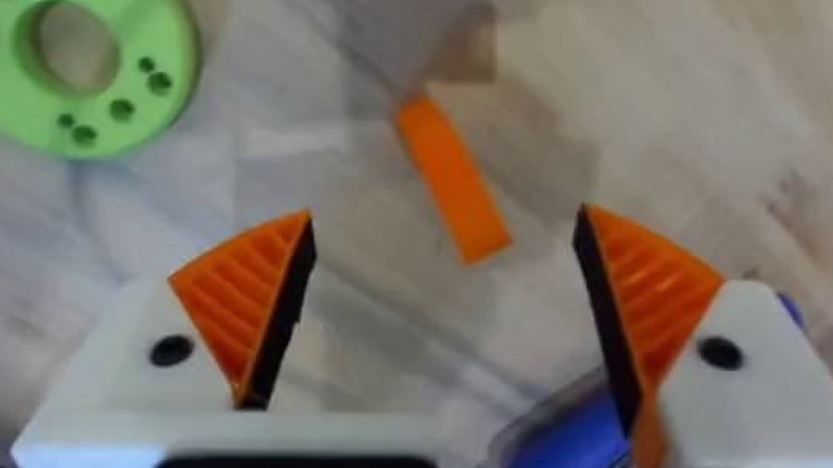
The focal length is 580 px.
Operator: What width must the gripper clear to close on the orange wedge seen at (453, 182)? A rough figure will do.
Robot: about 2 cm
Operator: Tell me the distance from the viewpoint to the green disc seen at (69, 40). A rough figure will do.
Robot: about 24 cm
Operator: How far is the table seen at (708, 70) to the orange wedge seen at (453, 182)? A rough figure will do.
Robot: about 17 cm
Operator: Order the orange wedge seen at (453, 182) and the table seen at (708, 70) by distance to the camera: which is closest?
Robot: the orange wedge
